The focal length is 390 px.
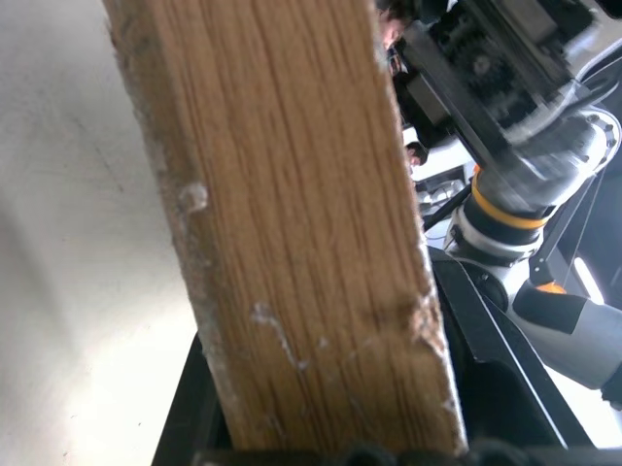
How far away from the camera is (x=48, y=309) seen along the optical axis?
11.3cm

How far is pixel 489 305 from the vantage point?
69 millimetres

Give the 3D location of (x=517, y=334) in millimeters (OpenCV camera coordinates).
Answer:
(35, 17, 65)

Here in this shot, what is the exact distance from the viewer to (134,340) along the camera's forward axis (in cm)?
13.8

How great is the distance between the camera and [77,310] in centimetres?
12.1

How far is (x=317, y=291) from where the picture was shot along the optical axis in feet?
0.18

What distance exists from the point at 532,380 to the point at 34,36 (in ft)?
0.58

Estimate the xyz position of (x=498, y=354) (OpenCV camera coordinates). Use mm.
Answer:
(30, 20, 61)

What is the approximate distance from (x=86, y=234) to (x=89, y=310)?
0.087 feet

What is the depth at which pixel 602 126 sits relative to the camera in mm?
205

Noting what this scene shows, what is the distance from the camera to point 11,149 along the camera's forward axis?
11.6cm

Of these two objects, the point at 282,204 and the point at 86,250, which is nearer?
the point at 282,204

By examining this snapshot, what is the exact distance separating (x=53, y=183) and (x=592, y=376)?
34.2cm

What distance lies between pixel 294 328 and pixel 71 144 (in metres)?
0.13

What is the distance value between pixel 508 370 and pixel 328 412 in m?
0.03

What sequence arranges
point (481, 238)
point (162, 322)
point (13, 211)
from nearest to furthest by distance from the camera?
point (13, 211)
point (162, 322)
point (481, 238)

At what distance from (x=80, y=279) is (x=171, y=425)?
84mm

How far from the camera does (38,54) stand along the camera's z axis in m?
0.13

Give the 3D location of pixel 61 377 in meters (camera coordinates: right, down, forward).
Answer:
(-0.075, 0.043, 0.113)

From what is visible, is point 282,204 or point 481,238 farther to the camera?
point 481,238

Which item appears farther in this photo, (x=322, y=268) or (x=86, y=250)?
(x=86, y=250)

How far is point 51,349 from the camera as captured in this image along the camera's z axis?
4.39 inches

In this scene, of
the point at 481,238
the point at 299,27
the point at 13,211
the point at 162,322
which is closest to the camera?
the point at 299,27
